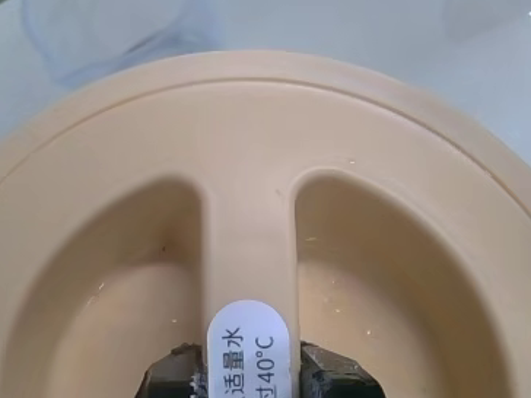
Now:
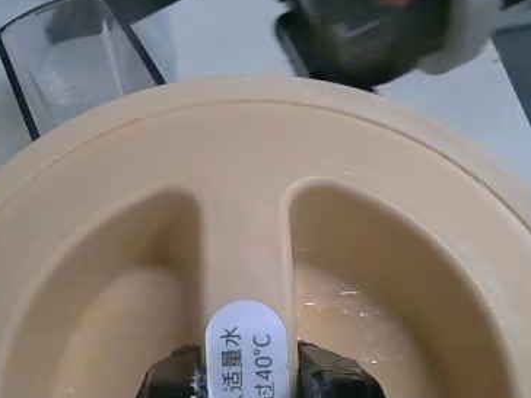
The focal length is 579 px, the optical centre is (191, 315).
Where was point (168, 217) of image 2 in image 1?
moved
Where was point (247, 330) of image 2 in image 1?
moved
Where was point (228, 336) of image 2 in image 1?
moved
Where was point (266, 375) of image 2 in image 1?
moved
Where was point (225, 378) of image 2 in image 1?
moved
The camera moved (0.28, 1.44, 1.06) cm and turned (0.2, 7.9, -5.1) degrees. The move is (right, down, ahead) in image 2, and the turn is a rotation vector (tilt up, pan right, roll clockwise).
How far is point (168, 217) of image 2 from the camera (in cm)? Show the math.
In image 1: it moved, so can't triangulate
Depth ≈ 10.9 cm
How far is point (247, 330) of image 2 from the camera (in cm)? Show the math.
In image 1: it moved, so can't triangulate
Depth ≈ 9.2 cm
